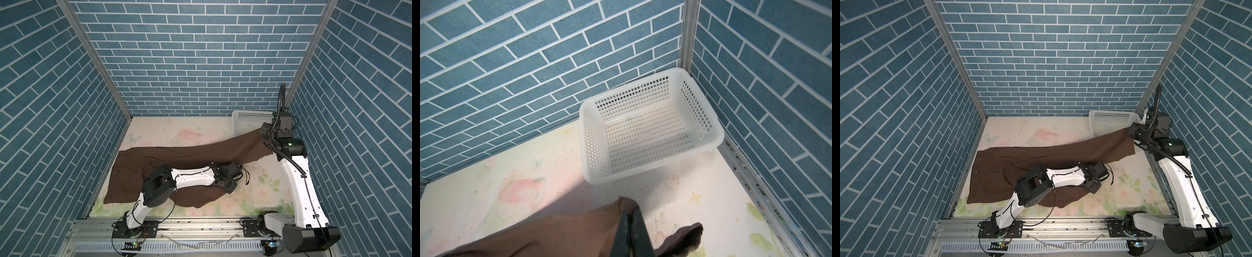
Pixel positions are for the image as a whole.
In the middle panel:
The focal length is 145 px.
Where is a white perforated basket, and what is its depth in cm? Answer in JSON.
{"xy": [593, 145], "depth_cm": 44.6}
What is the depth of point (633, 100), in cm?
50.2
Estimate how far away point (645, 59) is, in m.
0.505
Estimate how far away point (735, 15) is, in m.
0.304
